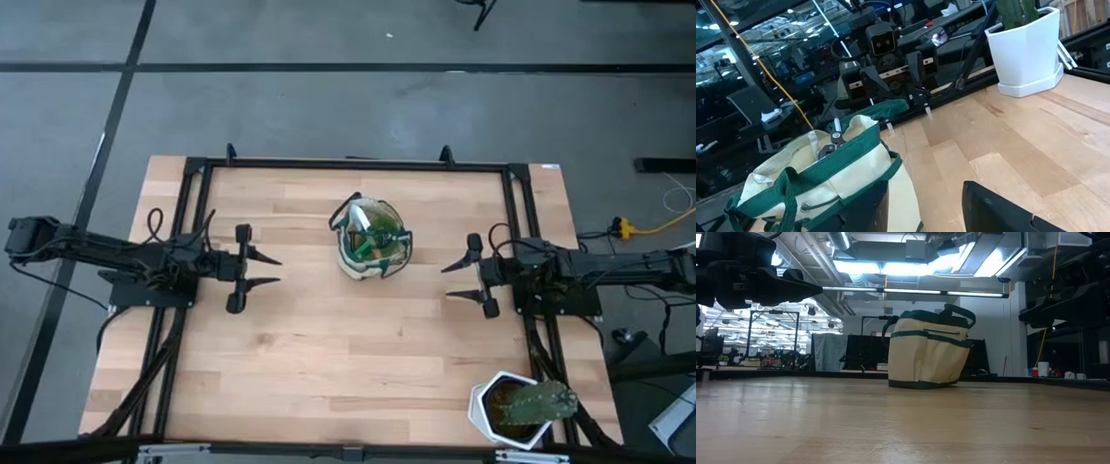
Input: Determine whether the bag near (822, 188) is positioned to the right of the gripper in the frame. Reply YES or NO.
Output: NO.
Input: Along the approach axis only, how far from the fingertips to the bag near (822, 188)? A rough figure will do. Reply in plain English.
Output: 137 millimeters ahead.
